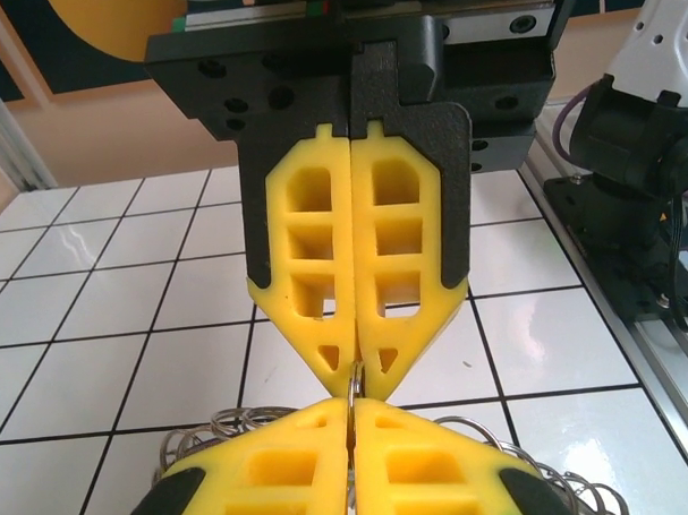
Could you check which is nearer to the camera, the surface at 682,117 or the surface at 3,144?

The surface at 682,117 is the nearer one.

Tell me the distance from the camera to the surface at 524,202. Roughly is fine.

I'd say 0.49 metres.

Where along the depth axis is the surface at 604,86, counting from the camera? Roughly is fine.

Its depth is about 0.34 metres.

Tell me: the surface at 42,204 or the surface at 241,466, which is nearer the camera?

the surface at 241,466

camera to the surface at 226,202 distance pls
Roughly is fine.

The camera is 0.57 metres from the surface at 226,202.

